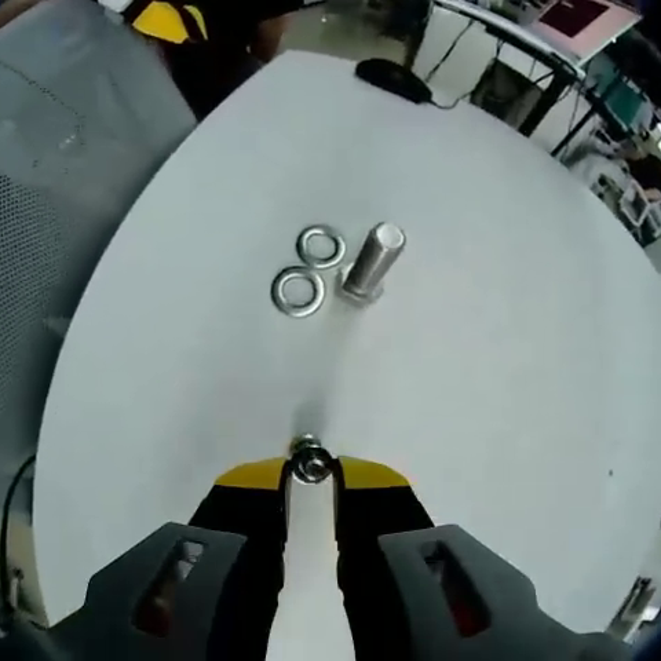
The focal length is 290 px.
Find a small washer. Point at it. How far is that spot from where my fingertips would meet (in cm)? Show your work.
Where the fingertips would meet: pixel (326, 448), depth ~ 12.8 cm
Small washer: pixel (289, 274), depth ~ 19.6 cm
Ahead = object depth - fingertip depth = 19.6 - 12.8 = 6.8 cm
Right of the fingertips ~ -2.0 cm
Down from the fingertips ~ -9.2 cm
Distance = sqrt(ahead**2 + right**2 + down**2) = sqrt(6.8**2 + (-2.0)**2 + (-9.2)**2) = 11.6 cm
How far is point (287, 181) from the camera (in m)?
0.22
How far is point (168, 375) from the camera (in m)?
0.17
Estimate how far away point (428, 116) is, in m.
0.27
